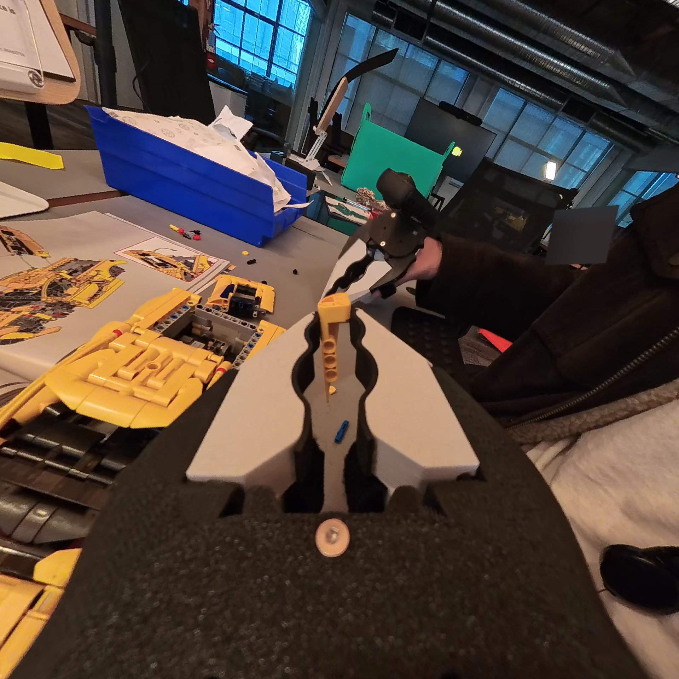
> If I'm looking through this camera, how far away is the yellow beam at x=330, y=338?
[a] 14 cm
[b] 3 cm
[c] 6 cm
a
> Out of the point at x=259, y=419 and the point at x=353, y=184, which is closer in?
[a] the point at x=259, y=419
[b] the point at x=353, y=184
a
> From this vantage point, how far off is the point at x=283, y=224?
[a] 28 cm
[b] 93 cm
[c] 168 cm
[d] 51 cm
d
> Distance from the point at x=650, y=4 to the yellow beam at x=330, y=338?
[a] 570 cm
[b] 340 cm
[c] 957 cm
a
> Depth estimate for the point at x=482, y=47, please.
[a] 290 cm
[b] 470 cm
b
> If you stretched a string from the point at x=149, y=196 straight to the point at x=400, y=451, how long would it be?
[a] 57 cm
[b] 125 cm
a
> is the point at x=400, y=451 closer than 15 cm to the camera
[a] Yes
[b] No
a
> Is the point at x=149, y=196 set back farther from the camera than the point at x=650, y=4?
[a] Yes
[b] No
b
